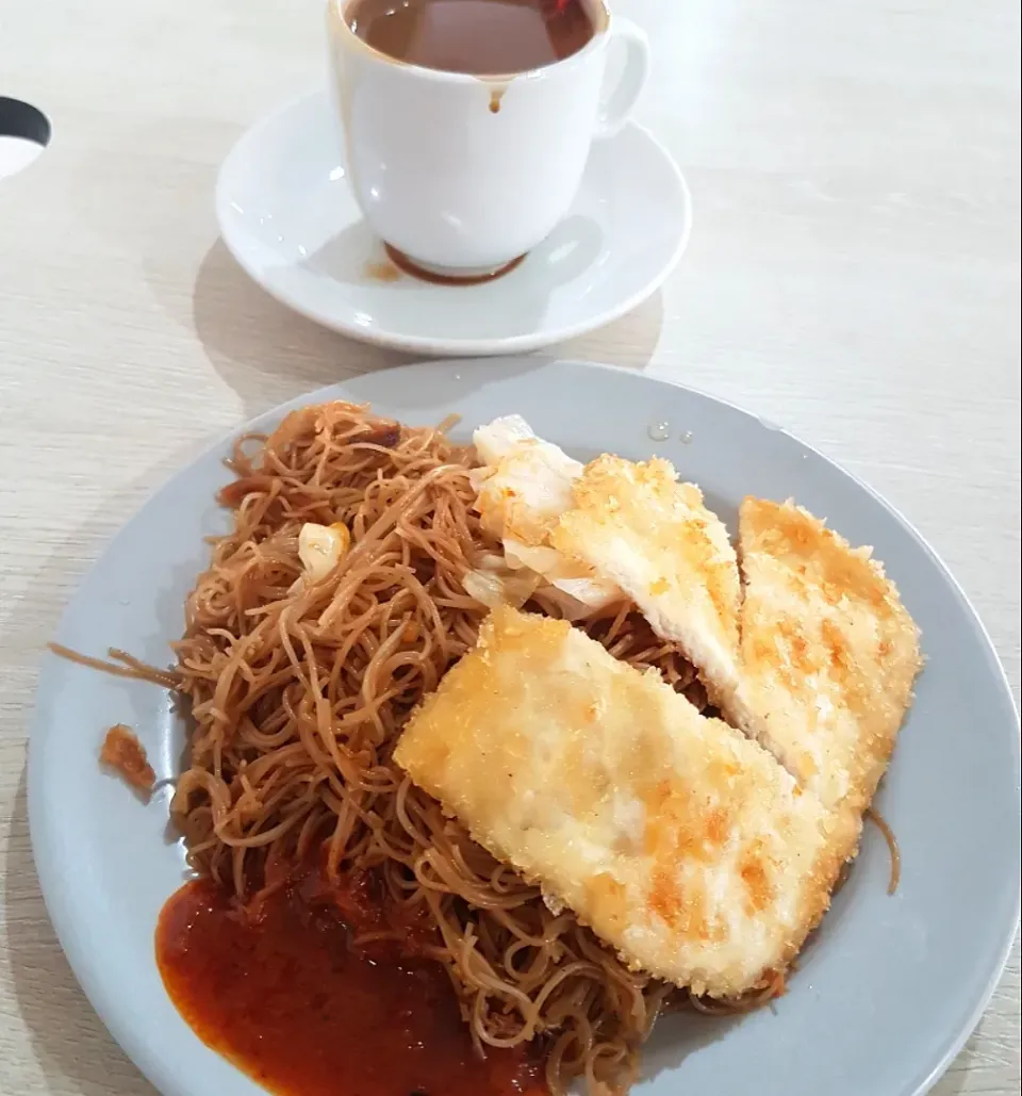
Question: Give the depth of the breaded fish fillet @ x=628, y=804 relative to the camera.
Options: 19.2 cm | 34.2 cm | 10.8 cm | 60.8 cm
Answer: 34.2 cm

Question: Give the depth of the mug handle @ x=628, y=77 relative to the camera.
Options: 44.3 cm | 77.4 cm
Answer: 44.3 cm

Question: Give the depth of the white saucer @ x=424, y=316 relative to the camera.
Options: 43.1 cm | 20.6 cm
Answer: 43.1 cm

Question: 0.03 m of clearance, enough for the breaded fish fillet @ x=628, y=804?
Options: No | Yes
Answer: No

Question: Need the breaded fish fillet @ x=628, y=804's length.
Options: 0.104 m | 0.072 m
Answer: 0.104 m

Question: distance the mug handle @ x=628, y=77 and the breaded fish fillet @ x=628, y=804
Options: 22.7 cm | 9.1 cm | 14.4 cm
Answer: 22.7 cm

